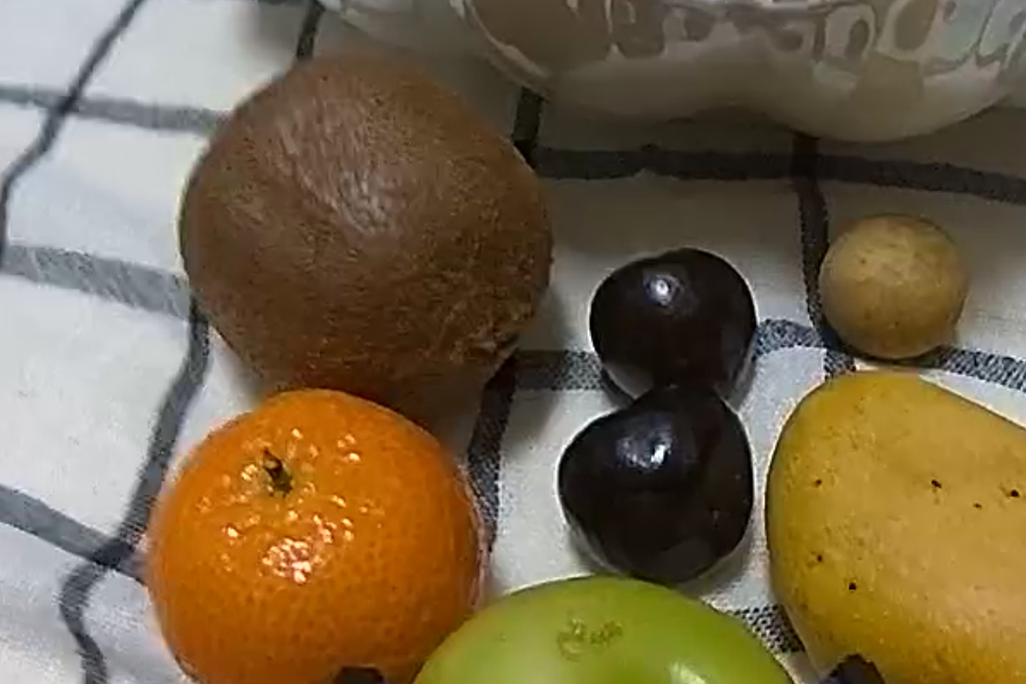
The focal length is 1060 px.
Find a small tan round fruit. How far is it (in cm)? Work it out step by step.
Pixel: (894, 286)
Opposite edges: (817, 290), (970, 290)
Span in pixels = 970 - 817 = 153 px
True span ≈ 2.7 cm
Depth = focal length * true span / span in pixels = 1060 * 2.7 / 153 = 18.7 cm
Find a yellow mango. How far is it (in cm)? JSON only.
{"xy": [1002, 590], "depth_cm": 12.2}
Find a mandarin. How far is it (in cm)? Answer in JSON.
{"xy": [315, 547], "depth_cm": 12.5}
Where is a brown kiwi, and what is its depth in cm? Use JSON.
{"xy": [366, 238], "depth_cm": 14.7}
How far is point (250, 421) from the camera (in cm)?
13.7
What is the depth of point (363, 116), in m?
0.15
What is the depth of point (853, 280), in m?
0.17
